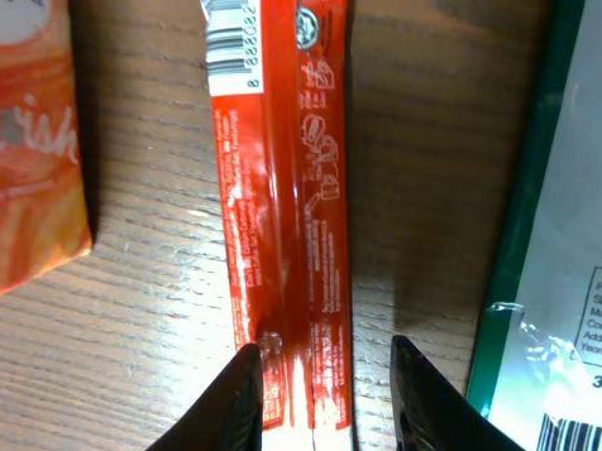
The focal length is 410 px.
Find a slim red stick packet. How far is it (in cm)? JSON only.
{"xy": [276, 38], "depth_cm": 8.2}
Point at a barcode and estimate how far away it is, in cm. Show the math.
Location: (225, 42)
Edge pixels: (206, 48), (260, 45)
Size in pixels = sqrt((260 - 206)^2 + (48 - 45)^2) = 54 px
True size ≈ 1.1 cm
Depth = focal length * true size / size in pixels = 410 * 1.1 / 54 = 8.4 cm
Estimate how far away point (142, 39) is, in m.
0.096
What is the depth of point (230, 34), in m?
0.081
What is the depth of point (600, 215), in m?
0.086
